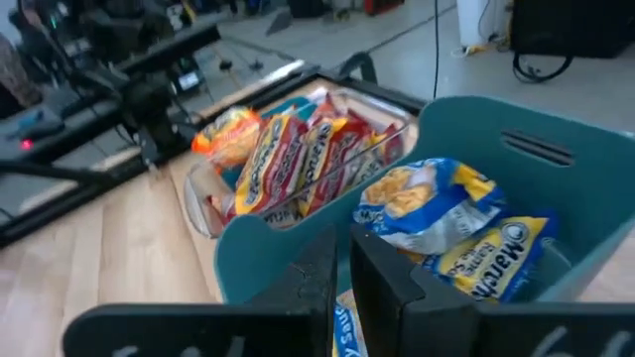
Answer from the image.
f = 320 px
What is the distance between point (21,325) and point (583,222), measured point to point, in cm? About 63.3 centimeters.
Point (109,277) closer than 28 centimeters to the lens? Nope
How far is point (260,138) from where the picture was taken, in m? Approximately 0.358 meters.
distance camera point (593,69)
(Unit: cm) Approximately 171.2 centimeters.
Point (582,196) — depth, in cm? It's about 23.7 centimeters away.
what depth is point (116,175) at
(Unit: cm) About 64.8 centimeters.
